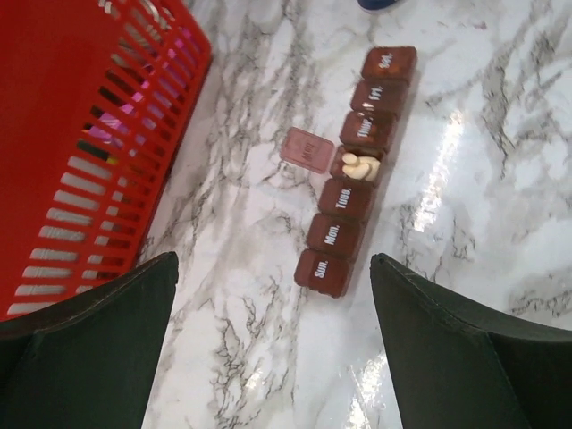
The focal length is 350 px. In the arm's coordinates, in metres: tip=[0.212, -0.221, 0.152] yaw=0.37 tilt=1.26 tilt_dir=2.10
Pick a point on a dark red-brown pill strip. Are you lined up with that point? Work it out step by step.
Dark red-brown pill strip: pixel (324, 273)
Going straight down, the gripper lands at: (359, 297)
Gap right in the picture ≈ -0.018 m
Gap up in the picture ≈ 0.017 m
Picture right, in the arm's axes = (cos(yaw), sin(yaw)) = (cos(0.37), sin(0.37)) = (0.932, 0.362)
Picture up, in the arm's axes = (-sin(yaw), cos(yaw)) = (-0.362, 0.932)
Move = gap right × picture right + gap up × picture up = -0.018 × (0.932, 0.362) + 0.017 × (-0.362, 0.932) = (-0.023, 0.009) m
Goal = tip + move = (0.212, -0.221) + (-0.023, 0.009) = (0.189, -0.212) m
Length of the move = √((-0.023)² + 0.009²) = 0.025 m
Lined up (within 0.02 m)? 0.025 ≥ 0.02, so no
